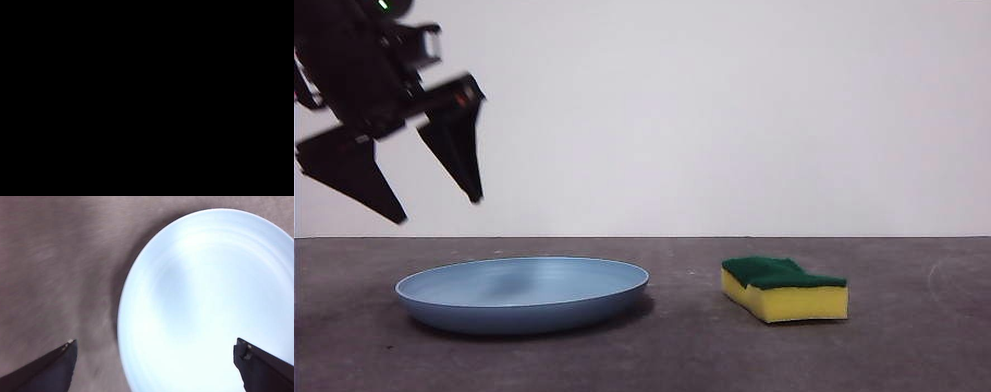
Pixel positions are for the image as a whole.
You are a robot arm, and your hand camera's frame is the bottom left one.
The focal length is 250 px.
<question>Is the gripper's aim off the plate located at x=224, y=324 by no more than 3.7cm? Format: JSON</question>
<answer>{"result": false}</answer>
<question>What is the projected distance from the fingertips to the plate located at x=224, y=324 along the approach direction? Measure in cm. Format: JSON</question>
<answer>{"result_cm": 10.3}</answer>
